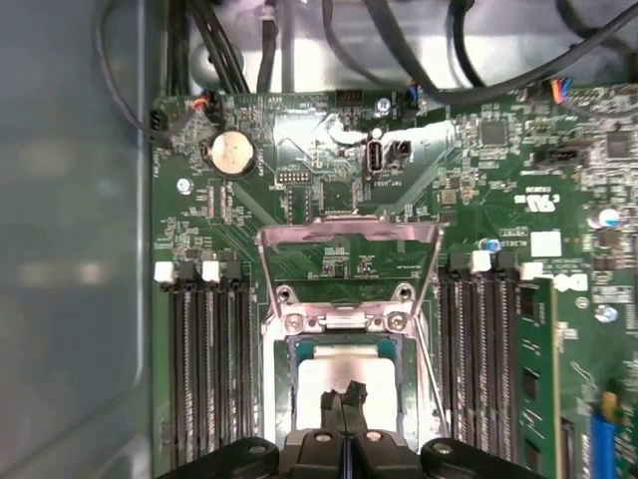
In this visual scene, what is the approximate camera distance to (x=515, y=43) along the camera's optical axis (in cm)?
20.3

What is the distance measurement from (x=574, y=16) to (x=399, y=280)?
0.468ft

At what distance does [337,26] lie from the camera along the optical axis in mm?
206

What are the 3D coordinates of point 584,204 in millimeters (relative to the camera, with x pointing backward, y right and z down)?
(-185, 127, -19)

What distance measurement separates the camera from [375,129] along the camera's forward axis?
17.7 cm

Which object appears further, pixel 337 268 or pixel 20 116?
pixel 337 268

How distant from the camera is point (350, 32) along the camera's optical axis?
0.675ft

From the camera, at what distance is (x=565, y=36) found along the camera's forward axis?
0.202 meters

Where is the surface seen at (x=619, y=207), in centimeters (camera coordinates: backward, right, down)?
(-18.5, 14.3, -1.8)

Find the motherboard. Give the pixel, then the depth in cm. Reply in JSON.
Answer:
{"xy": [319, 150], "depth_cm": 18.9}

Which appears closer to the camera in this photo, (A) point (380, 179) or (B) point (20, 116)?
(B) point (20, 116)

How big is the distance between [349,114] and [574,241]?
123 mm

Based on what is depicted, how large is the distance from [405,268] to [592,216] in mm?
92

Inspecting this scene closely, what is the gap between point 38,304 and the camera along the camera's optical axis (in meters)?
0.118

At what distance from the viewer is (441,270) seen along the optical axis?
0.184 metres

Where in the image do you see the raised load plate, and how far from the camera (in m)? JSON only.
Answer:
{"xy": [348, 233], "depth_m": 0.182}

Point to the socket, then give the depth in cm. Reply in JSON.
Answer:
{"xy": [344, 344], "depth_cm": 18.0}

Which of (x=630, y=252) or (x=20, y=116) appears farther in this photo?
(x=630, y=252)

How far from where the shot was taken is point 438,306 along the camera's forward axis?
7.24 inches

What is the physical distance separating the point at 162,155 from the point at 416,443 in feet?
0.597
